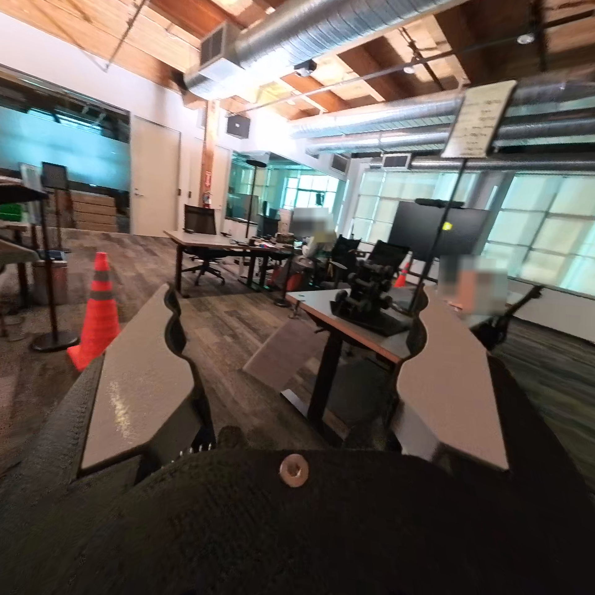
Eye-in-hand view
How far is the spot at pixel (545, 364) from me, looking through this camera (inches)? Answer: around 122.7 in
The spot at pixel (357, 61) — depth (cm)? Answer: around 340.5 cm
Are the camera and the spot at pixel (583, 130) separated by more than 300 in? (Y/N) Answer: N
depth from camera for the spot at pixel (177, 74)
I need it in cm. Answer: around 499.6 cm
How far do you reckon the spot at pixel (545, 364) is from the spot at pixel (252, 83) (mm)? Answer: around 5206 mm
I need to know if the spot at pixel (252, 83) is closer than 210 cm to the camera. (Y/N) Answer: N
